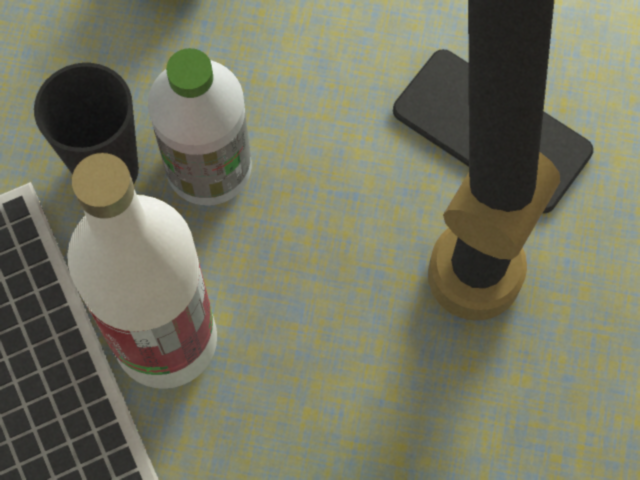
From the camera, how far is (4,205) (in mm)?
976

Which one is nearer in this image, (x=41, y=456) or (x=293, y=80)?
(x=41, y=456)

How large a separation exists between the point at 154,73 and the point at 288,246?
18.0 centimetres

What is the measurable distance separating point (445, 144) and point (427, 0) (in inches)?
5.17

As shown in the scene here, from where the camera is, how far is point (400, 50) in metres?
1.040

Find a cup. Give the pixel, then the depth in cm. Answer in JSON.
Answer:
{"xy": [87, 115], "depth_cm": 96.7}

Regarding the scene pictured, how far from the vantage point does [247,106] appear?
3.357 feet

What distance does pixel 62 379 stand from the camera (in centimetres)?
93.1

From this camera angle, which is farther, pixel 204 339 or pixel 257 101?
pixel 257 101

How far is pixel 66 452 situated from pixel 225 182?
0.224 m

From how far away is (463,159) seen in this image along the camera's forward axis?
100.0 centimetres

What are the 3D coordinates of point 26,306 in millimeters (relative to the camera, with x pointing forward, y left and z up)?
(949, 213, -48)

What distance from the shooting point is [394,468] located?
92.6 cm

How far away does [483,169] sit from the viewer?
75.5 cm

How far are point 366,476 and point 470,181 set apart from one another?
0.809ft

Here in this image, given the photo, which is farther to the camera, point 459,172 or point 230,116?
point 459,172

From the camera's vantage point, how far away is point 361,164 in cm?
100.6

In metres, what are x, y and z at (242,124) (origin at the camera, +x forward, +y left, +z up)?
(0.913, 0.054, 0.081)
